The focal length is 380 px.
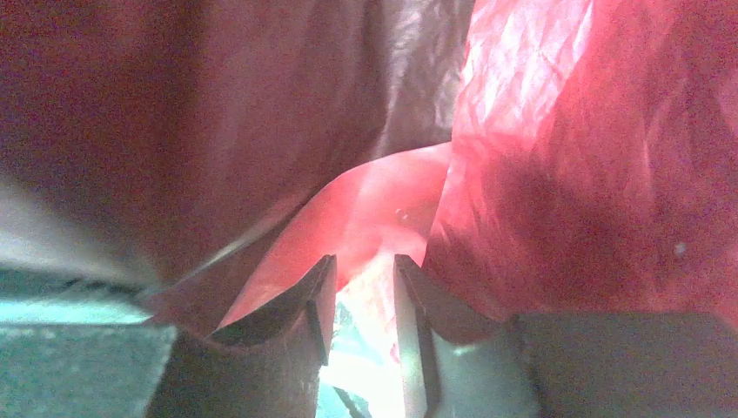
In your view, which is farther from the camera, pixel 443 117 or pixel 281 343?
pixel 443 117

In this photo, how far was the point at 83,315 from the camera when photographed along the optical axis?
85 millimetres

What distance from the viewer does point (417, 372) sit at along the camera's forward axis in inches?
2.91

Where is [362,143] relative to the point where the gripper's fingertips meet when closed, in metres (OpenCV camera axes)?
(0.005, -0.047, 0.009)

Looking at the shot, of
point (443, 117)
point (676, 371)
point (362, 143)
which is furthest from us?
point (362, 143)

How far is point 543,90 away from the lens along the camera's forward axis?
100 mm

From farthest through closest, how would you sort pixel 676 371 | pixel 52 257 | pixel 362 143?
pixel 362 143
pixel 52 257
pixel 676 371

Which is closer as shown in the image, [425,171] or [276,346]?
[276,346]

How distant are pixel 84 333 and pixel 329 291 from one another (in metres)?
0.085

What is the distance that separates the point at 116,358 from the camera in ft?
0.104

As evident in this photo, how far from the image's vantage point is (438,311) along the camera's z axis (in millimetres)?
86

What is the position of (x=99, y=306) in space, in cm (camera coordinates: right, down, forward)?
(-6.3, 2.2, 8.7)

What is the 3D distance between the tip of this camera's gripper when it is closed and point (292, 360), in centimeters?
8.6

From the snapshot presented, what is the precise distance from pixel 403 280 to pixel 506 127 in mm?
55

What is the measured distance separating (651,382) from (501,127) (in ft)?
0.306

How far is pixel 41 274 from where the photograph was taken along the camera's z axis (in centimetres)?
7.9

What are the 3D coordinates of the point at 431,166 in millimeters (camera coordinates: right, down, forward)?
(23, -17, 143)

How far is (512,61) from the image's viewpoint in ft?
0.348

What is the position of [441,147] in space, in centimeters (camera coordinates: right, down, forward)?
(2.6, -2.4, 13.8)

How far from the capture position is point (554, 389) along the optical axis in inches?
1.18

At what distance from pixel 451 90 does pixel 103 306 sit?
118 mm

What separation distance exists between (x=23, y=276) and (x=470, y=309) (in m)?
0.096

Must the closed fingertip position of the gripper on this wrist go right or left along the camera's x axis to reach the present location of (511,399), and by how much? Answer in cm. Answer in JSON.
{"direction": "right", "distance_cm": 2.1}

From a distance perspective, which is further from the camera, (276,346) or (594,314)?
(276,346)

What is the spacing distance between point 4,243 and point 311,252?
0.371 ft

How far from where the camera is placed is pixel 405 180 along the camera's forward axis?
5.98 inches
